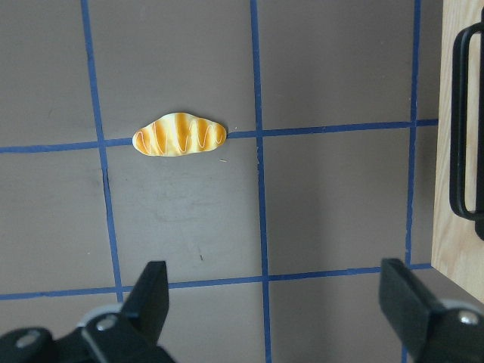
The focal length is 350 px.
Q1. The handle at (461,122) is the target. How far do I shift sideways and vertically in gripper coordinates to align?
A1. 177 millimetres to the right, then 57 millimetres up

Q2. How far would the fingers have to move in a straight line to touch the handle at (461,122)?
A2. About 257 millimetres

